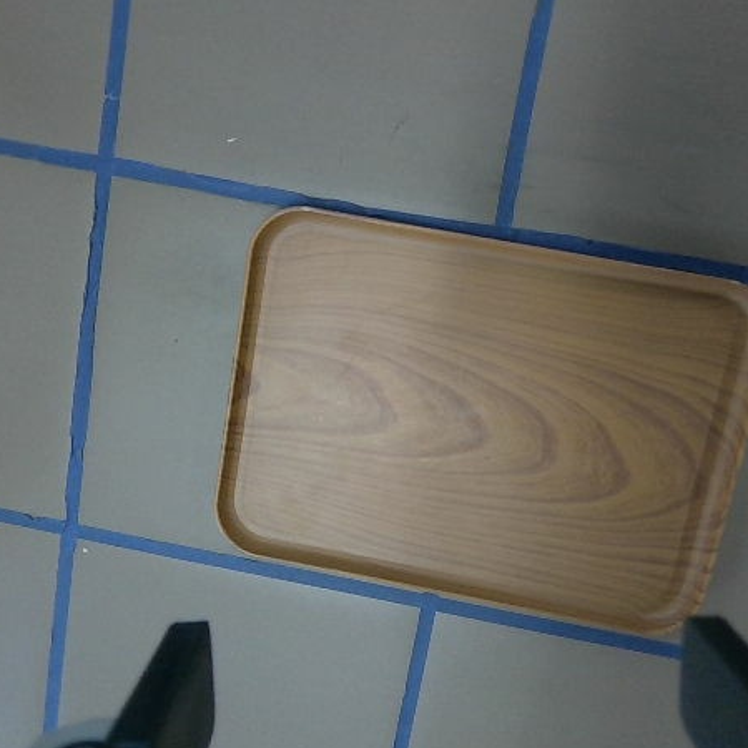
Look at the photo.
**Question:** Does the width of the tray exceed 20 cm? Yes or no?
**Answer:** Yes

